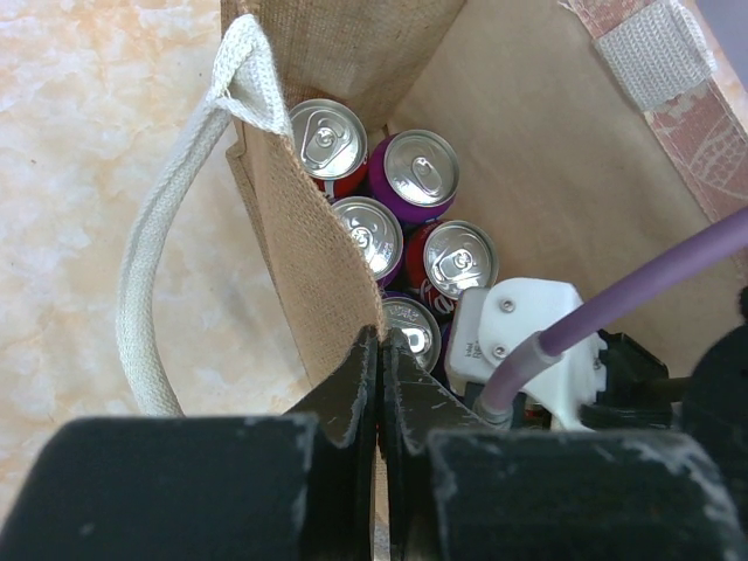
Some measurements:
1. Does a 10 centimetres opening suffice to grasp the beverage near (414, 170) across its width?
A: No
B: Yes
B
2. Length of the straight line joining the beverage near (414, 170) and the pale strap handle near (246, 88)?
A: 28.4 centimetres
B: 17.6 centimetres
B
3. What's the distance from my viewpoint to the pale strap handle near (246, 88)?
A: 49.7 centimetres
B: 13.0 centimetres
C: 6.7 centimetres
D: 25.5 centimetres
B
